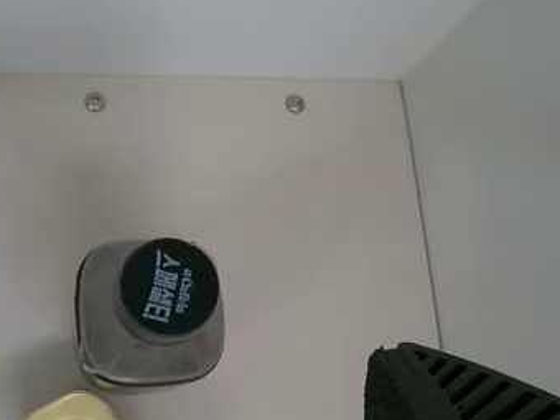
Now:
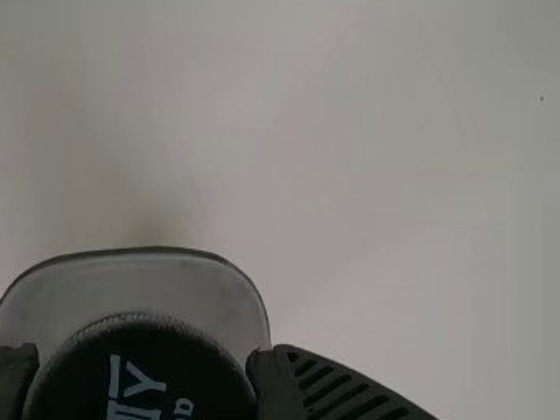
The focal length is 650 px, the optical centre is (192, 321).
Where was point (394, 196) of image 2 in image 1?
[292, 249]
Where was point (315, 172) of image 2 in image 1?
[240, 232]
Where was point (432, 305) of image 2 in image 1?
[319, 320]
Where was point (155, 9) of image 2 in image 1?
[140, 131]
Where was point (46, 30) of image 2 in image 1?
[71, 140]
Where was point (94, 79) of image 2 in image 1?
[100, 170]
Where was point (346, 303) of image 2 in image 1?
[263, 317]
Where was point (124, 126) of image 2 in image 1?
[119, 199]
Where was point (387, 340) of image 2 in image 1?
[291, 342]
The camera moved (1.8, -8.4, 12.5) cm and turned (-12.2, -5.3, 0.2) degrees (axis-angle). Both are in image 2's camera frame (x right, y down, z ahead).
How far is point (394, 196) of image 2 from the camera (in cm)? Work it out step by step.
In image 1: (292, 249)
Lens distortion: small
With the camera's turn undone = (292, 249) rotated by (12.2, 5.3, -0.2) degrees = (361, 100)
Disparity in y = 100 − 196 = -96 px
Pixels from centre = 100 − 321 = -221 px
Depth = (focal length × move down − pixels from centre × move ahead) / disparity = (650 × (-8.4) − (-221) × 12.5) / (-96) = (-5460 − (-2762.5)) / (-96) = -2697.5 / (-96) = 28.1 cm
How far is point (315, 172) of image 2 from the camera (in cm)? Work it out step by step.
In image 1: (240, 232)
Lens distortion: small
With the camera's turn undone = (240, 232) rotated by (12.2, 5.3, -0.2) degrees = (305, 82)
Disparity in y = 82 − 172 = -90 px
Pixels from centre = 82 − 321 = -239 px
Depth = (focal length × move down − pixels from centre × move ahead) / disparity = (650 × (-8.4) − (-239) × 12.5) / (-90) = (-5460 − (-2987.5)) / (-90) = -2472.5 / (-90) = 27.5 cm
